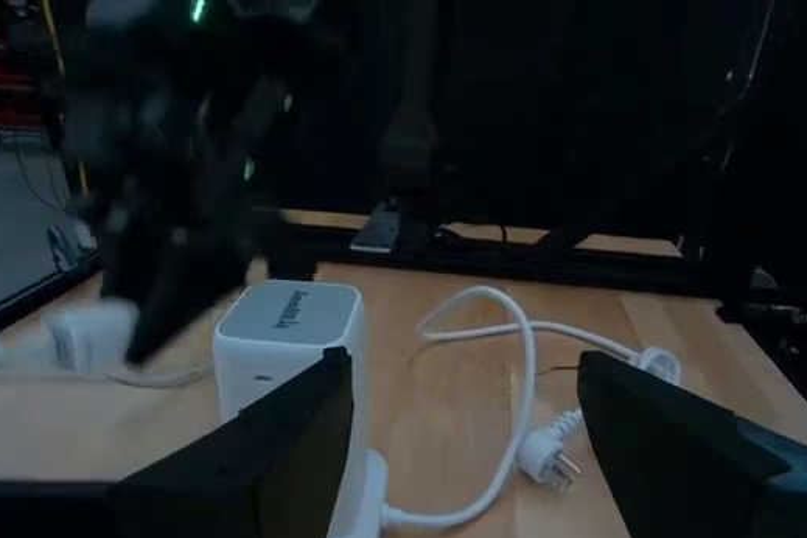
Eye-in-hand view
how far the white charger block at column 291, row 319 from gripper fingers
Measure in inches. 5.2in.
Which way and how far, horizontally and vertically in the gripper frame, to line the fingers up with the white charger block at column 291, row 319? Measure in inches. Left: 2.6in and down: 1.4in.
